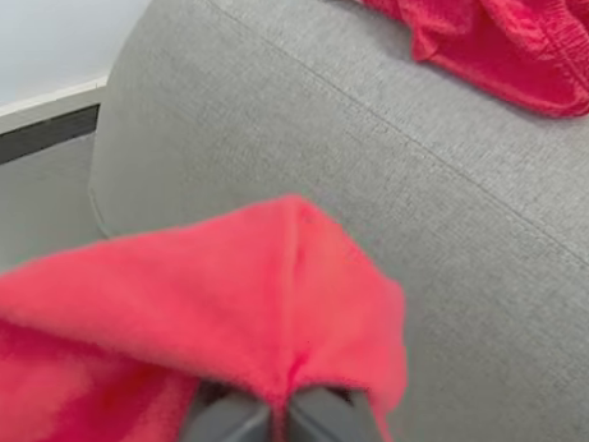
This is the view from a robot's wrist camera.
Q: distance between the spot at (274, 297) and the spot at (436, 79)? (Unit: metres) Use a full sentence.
The 3D distance between the spot at (274, 297) and the spot at (436, 79) comes to 0.324 m.
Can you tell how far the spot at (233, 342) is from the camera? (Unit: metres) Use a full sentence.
The spot at (233, 342) lies at roughly 0.086 m from the camera.
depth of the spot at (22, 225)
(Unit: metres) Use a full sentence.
Along the camera's viewing axis, the spot at (22, 225) is 0.643 m out.
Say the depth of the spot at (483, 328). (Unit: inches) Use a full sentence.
The z-distance from the camera to the spot at (483, 328) is 13.7 in.
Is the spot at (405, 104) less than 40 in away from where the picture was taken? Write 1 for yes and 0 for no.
1
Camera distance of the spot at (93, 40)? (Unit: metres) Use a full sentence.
The spot at (93, 40) sits 0.711 m from the camera.
